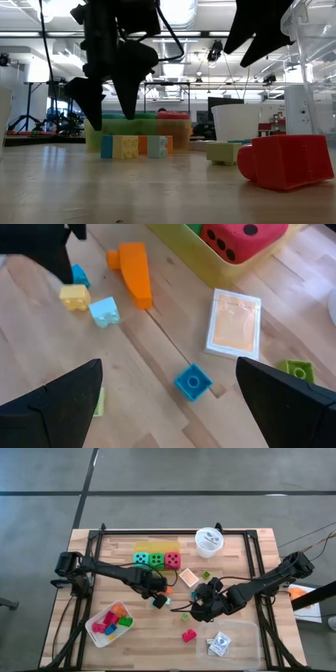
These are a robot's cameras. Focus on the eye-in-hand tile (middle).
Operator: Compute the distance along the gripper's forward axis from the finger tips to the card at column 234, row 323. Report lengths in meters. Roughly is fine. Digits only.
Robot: 0.16
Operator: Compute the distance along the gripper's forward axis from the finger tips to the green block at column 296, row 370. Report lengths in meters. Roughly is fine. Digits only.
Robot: 0.12
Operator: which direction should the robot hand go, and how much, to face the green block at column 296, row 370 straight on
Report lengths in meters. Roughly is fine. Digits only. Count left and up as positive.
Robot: [-0.16, -0.07]
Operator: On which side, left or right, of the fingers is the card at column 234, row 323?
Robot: right
